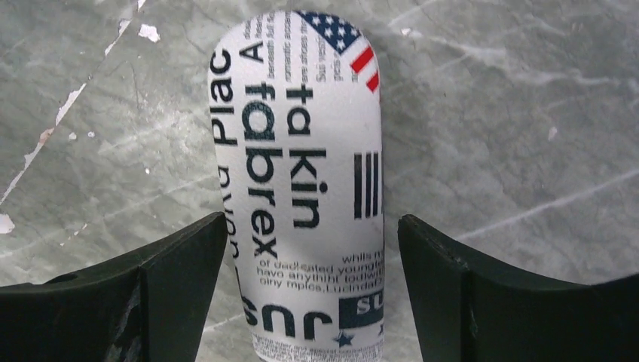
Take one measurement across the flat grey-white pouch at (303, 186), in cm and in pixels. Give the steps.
Actual span ≈ 6.0 cm
Edges: (221, 191), (382, 183)
Apparent span = √((382 − 221)² + (191 − 183)²) = 161 px
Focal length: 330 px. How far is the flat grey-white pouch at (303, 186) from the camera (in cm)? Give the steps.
Distance from the camera = focal length × actual span ÷ apparent span = 330 × 6.0 ÷ 161 = 12.3 cm
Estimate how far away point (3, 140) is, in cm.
14.9
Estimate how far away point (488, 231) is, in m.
0.159
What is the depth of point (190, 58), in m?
0.137
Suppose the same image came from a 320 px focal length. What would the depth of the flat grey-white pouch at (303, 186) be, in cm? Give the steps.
Distance from the camera = focal length × actual span ÷ apparent span = 320 × 6.0 ÷ 161 = 11.9 cm
